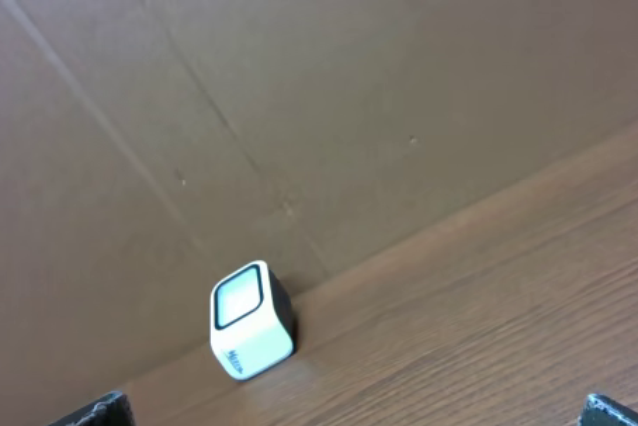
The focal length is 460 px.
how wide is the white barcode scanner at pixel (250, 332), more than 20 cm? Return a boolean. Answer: False
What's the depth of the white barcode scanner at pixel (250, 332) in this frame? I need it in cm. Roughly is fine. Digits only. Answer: 52
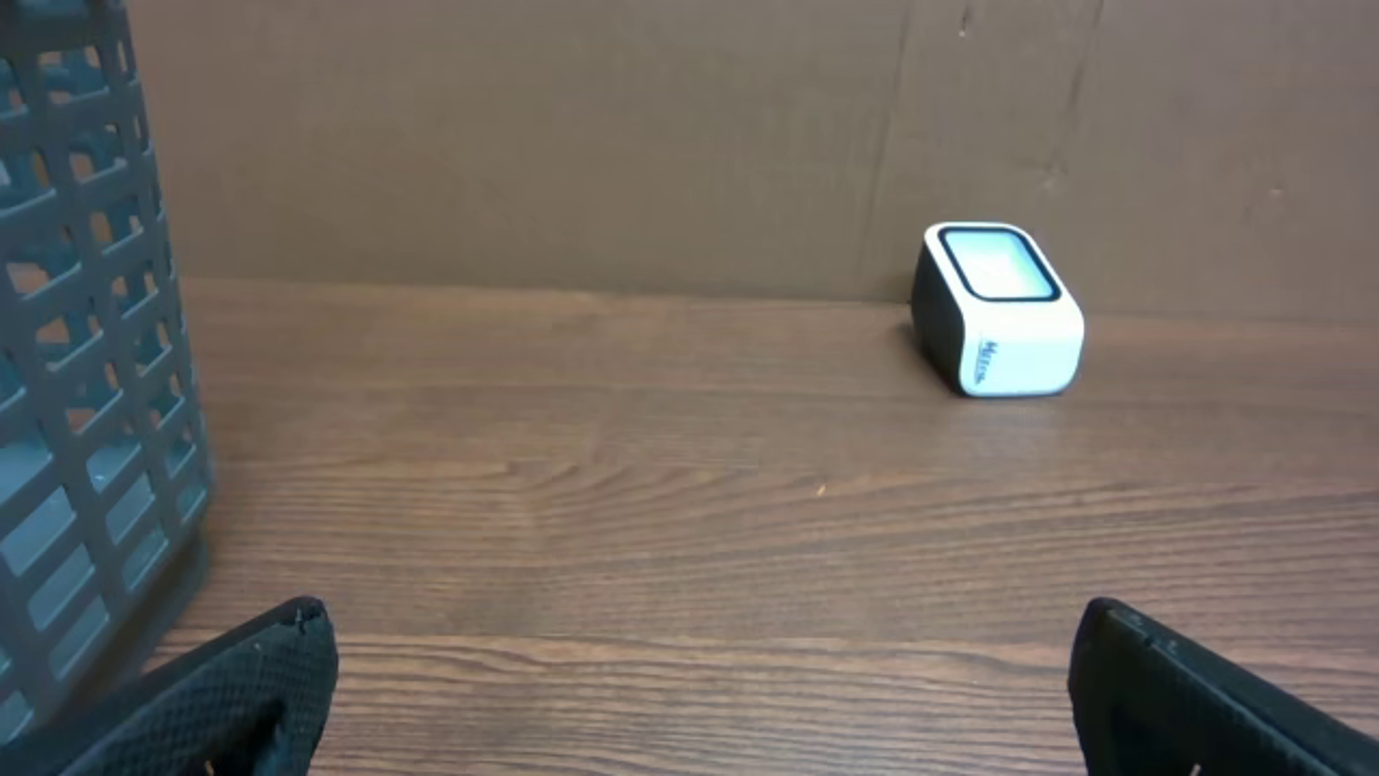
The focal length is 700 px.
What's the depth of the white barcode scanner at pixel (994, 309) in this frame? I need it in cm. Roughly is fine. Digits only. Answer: 47
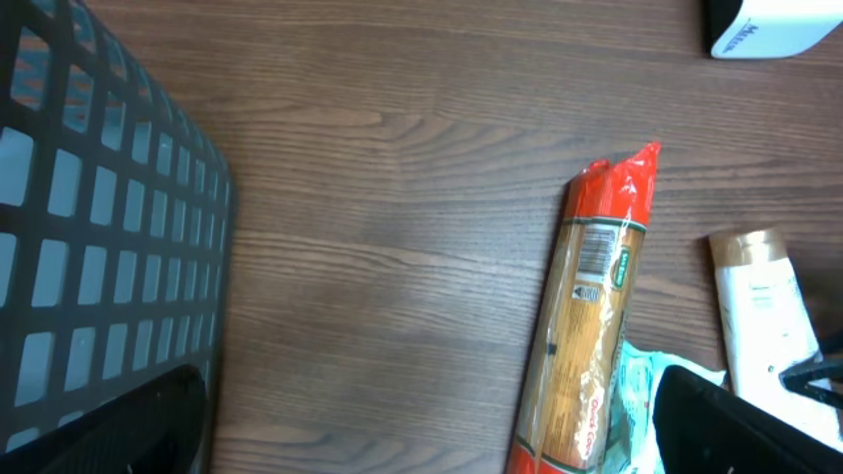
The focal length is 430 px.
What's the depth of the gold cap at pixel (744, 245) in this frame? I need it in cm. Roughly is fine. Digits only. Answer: 33
